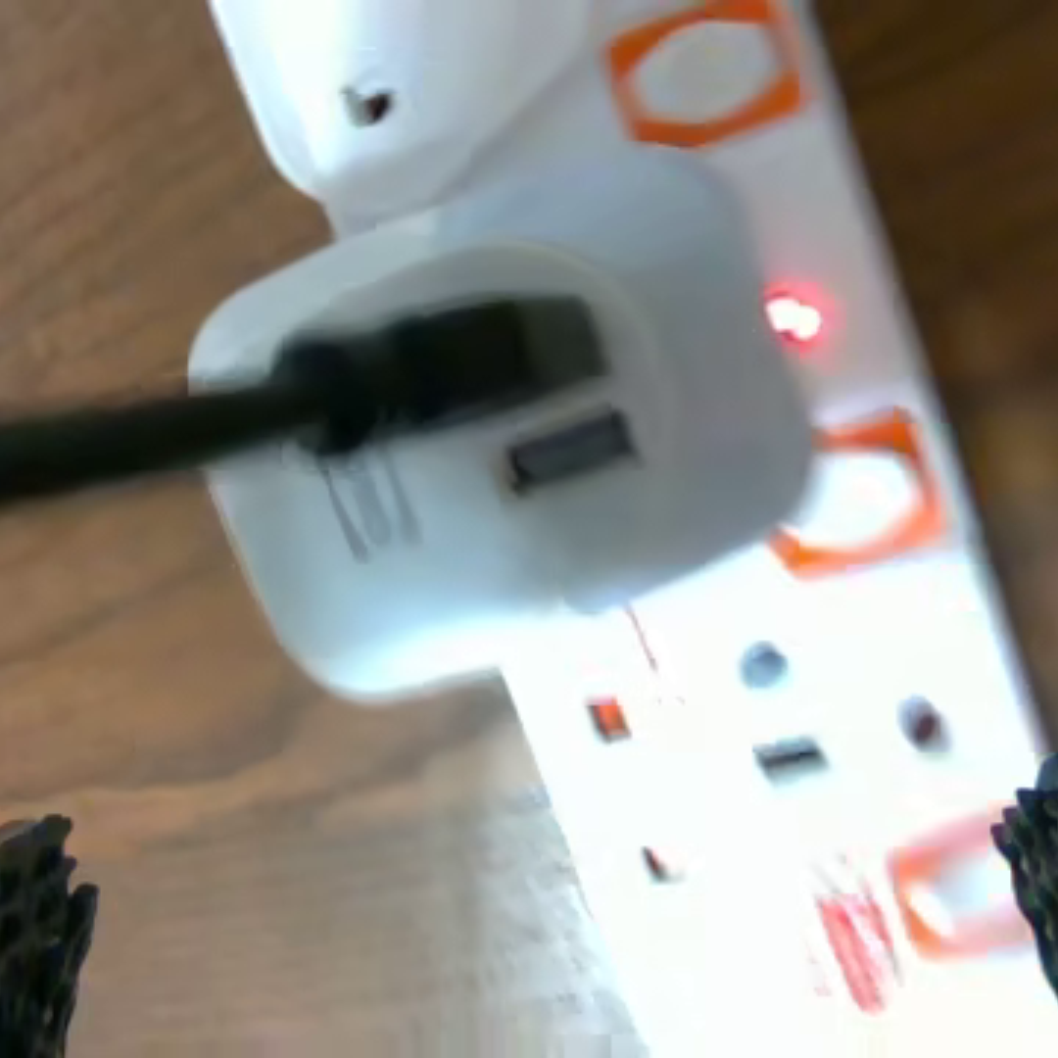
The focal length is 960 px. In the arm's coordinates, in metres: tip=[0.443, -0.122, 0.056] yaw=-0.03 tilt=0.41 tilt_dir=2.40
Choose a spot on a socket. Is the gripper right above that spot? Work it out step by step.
Socket: at (753, 721)
Going straight down, the gripper lands at: (601, 725)
Offset right in the picture ≈ 0.020 m
Offset up in the picture ≈ 0.004 m
Picture right, in the arm's axes = (cos(yaw), sin(yaw)) = (cos(-0.03), sin(-0.03)) = (1.000, -0.030)
Picture up, in the arm's axes = (-sin(yaw), cos(yaw)) = (0.030, 1.000)
Move = offset right · picture right + offset up · picture up = 0.020 · (1.000, -0.030) + 0.004 · (0.030, 1.000) = (0.020, 0.003) m
New position = tip + move = (0.443, -0.122) + (0.020, 0.003) = (0.463, -0.119) m
Length of the move = √(0.020² + 0.003²) = 0.02022 m
Lined up (within 0.02 m)? 0.02022 ≥ 0.02, so no
